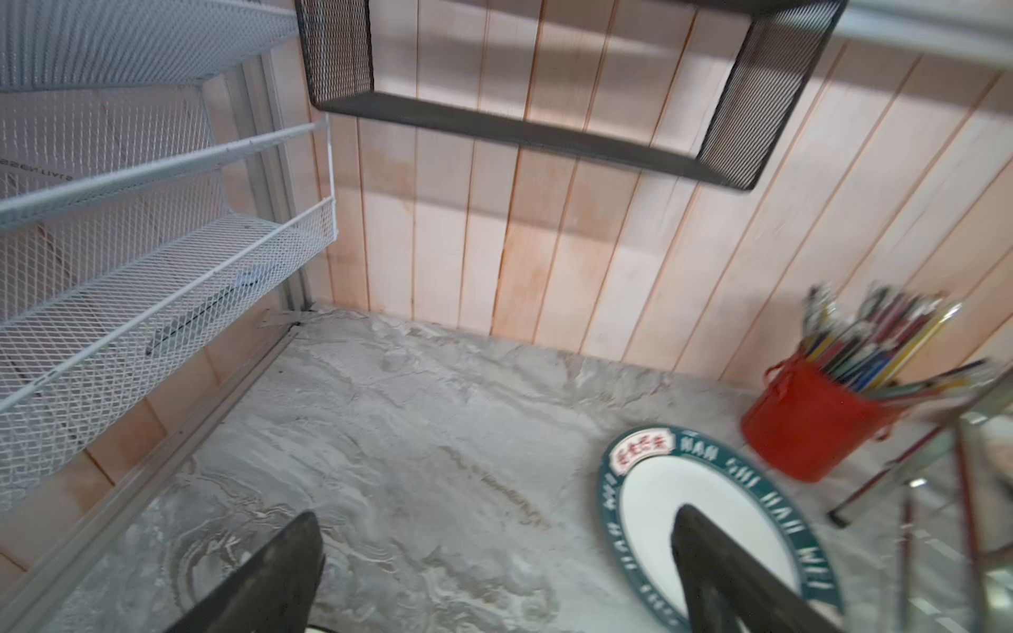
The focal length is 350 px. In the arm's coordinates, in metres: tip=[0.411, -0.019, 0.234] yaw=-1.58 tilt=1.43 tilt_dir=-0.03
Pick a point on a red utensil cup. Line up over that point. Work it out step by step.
Red utensil cup: pixel (811, 421)
Where the gripper would land: below the picture
Gap right in the picture ≈ 0.348 m
Gap up in the picture ≈ 0.190 m
Picture right, in the arm's axes = (cos(yaw), sin(yaw)) = (cos(-1.58), sin(-1.58)) = (-0.009, -1.000)
Picture up, in the arm's axes = (-sin(yaw), cos(yaw)) = (1.000, -0.009)
Move = gap right · picture right + gap up · picture up = 0.348 · (-0.009, -1.000) + 0.190 · (1.000, -0.009) = (0.187, -0.350) m
New position = tip + move = (0.411, -0.019) + (0.187, -0.350) = (0.598, -0.369) m
Distance to move = √(0.187² + (-0.350)²) = 0.397 m
Lined up to begin with (within 0.02 m)? 0.397 ≥ 0.02, so no
